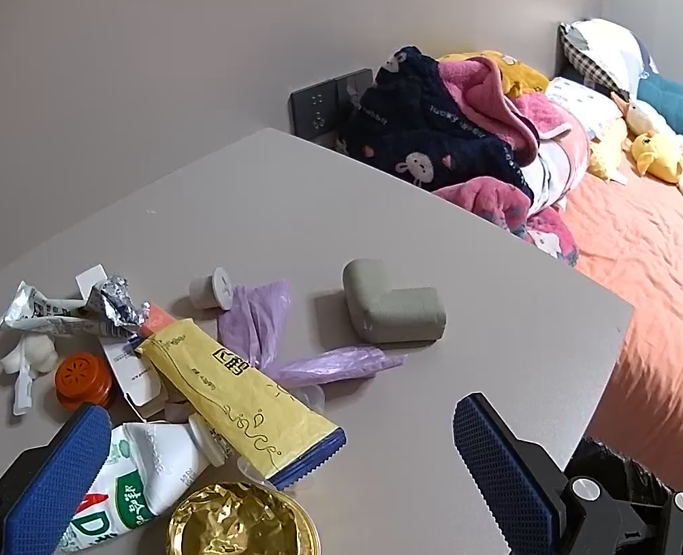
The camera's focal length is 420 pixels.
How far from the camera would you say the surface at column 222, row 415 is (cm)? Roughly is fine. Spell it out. Nineteen centimetres.
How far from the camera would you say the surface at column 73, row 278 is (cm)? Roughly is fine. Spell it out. Thirty-four centimetres.
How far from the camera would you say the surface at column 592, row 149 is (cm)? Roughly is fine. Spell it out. One hundred one centimetres.
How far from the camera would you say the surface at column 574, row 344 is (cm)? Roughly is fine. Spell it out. Twenty-eight centimetres.
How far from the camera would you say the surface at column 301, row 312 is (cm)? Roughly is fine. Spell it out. Thirty-one centimetres.
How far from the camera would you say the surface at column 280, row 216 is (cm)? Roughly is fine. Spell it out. Thirty-nine centimetres.
